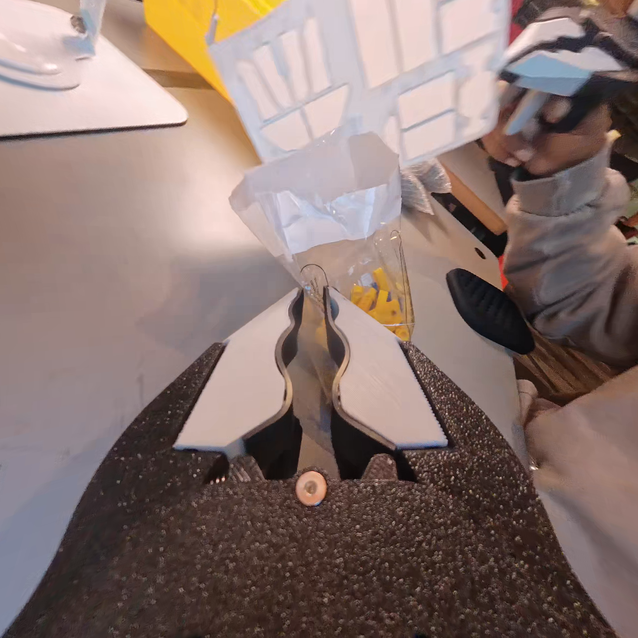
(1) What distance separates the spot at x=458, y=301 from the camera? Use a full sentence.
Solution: Seen from the camera, the spot at x=458, y=301 lies at a depth of 15.7 inches.
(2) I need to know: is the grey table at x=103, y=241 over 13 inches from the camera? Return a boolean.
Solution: false
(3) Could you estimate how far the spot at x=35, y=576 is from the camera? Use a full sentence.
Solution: The spot at x=35, y=576 appears at a camera distance of 3.9 inches.
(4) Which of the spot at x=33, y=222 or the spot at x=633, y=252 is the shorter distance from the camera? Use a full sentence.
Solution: Between the spot at x=33, y=222 and the spot at x=633, y=252, the lens is nearest to the spot at x=33, y=222.
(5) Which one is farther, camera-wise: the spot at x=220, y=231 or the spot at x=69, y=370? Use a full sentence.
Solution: Of the spot at x=220, y=231 and the spot at x=69, y=370, the more remote from the camera is the spot at x=220, y=231.
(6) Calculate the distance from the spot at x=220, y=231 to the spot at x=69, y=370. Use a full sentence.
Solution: The spot at x=69, y=370 lies at a distance from the spot at x=220, y=231 of about 6.0 inches.
